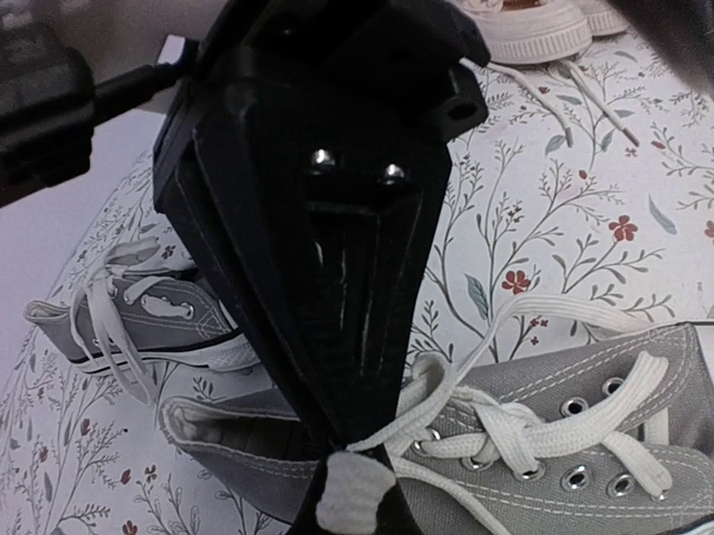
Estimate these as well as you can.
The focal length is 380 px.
What depth would a depth sensor at the camera report for point <658, 146>? In centimeters, please.
Answer:
19.5 centimetres.
depth of point <378, 46>
In centimeters, please.
Answer:
6.9 centimetres.
Compute the depth of point <260, 425> in camera coordinates. In centimeters, please.
Answer:
12.6 centimetres.
Estimate depth: point <191, 466>. In centimeters, please.
Answer:
18.7 centimetres.
When you look at this picture and think about how far things are from the camera, which would you say is nearer, point <356, 264> or point <299, 140>?
Answer:
Point <299, 140>.
So how far away from us is point <328, 97> in this picture? In centimeters, please.
Answer:
7.7 centimetres.
